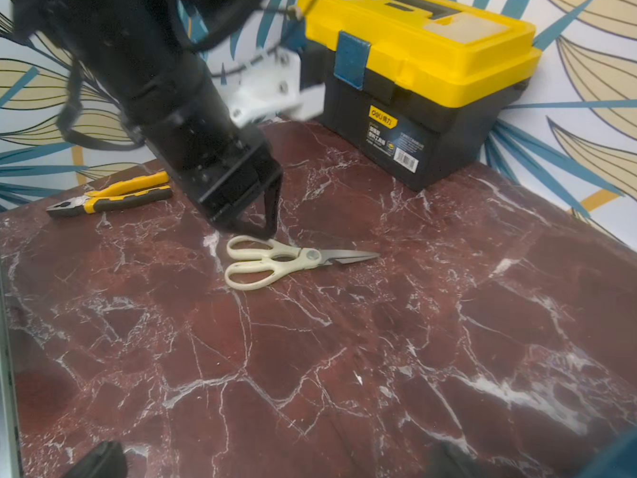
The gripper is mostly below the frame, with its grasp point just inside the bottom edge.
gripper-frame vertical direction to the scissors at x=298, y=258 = Down
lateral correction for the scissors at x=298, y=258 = Right
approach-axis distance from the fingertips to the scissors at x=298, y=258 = 31 cm
